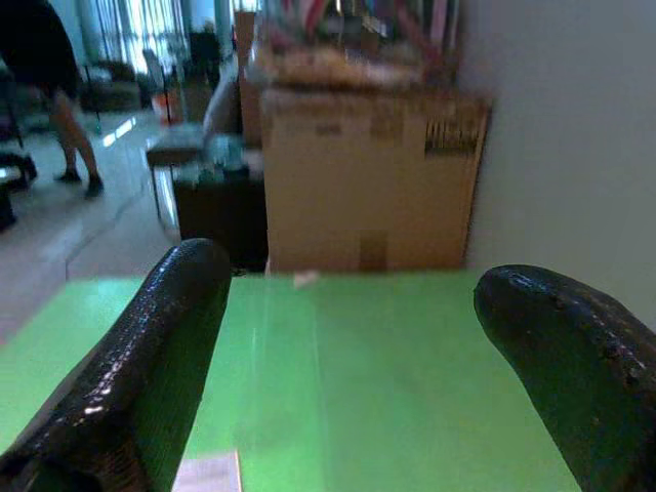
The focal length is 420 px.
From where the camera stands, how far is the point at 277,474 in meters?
0.328

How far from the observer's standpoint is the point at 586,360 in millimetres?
69

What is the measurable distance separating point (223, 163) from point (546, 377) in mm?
1082

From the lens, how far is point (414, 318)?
531 mm

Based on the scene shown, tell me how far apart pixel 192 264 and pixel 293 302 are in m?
0.480

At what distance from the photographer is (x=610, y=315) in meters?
0.069

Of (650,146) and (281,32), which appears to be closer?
(650,146)

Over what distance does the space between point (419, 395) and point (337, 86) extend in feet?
1.466

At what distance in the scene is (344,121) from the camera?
56.8 cm

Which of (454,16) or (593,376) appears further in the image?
(454,16)

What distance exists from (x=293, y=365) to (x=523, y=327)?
38.6 centimetres

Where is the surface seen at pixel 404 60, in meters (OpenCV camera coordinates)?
(0.123, -0.297, 0.658)

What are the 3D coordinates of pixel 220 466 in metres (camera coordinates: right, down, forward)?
(-0.086, 0.177, 0.331)

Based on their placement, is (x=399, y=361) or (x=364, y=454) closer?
(x=364, y=454)

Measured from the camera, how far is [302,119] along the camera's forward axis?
1.850 feet

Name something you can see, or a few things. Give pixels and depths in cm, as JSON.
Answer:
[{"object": "big carton", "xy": [369, 179], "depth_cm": 60.4}]

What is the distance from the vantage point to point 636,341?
2.51 inches

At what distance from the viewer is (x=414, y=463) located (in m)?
0.342
